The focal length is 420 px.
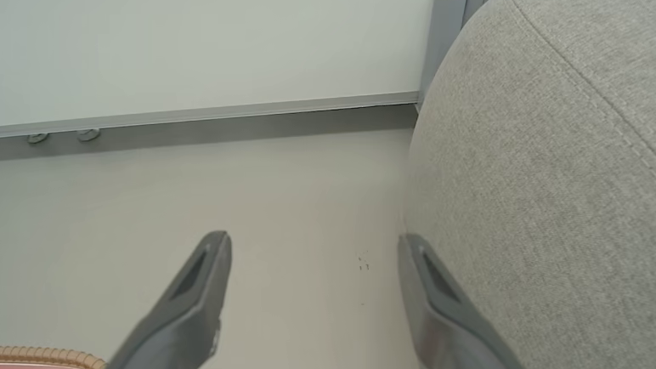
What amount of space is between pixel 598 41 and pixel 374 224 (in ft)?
1.304

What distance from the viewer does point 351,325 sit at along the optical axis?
1.565ft

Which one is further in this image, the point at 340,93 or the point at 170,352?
the point at 340,93

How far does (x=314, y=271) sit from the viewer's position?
1.753 ft

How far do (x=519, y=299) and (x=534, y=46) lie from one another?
0.142m

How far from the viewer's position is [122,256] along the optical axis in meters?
0.558

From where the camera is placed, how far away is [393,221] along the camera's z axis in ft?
1.952

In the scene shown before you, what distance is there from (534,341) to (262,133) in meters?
0.623

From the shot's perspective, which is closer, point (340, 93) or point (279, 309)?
point (279, 309)

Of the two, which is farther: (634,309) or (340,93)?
(340,93)

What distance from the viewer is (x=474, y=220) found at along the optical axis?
251 millimetres

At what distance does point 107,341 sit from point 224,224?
0.717 ft

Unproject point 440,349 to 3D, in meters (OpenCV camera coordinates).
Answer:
(0.022, 0.032, 0.079)

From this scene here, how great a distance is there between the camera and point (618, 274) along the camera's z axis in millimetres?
160

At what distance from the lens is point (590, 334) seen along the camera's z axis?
16.1cm

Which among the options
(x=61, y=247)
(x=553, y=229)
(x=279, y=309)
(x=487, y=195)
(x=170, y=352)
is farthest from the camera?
(x=61, y=247)

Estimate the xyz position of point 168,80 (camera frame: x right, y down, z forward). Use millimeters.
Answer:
(-236, -154, 629)

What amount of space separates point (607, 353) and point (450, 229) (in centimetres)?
13.6

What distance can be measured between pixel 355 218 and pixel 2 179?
24.14 inches

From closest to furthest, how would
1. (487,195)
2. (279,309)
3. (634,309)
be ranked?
(634,309), (487,195), (279,309)

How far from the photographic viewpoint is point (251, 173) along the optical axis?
680 millimetres

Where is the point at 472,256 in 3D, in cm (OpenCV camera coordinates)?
(8.6, 4.3, 25.1)

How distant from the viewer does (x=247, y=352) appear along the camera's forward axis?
0.453m
